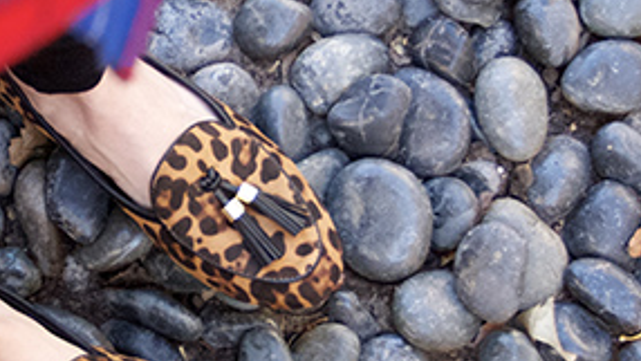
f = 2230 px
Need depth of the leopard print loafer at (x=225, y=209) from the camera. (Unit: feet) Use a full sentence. Along the camera's viewing axis, the leopard print loafer at (x=225, y=209) is 3.8 ft out.
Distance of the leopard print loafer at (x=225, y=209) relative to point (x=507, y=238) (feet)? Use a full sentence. The segment joining point (x=507, y=238) and the leopard print loafer at (x=225, y=209) has a length of 0.5 ft.
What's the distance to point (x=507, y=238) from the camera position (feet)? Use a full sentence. Looking through the camera, point (x=507, y=238) is about 3.9 ft away.
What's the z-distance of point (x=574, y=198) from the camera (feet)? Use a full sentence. The estimated depth of point (x=574, y=198) from the camera is 4.0 ft.
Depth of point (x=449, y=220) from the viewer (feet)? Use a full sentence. The depth of point (x=449, y=220) is 4.0 ft.
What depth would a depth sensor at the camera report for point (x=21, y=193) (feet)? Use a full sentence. The distance from the camera to point (x=21, y=193) is 4.0 ft.
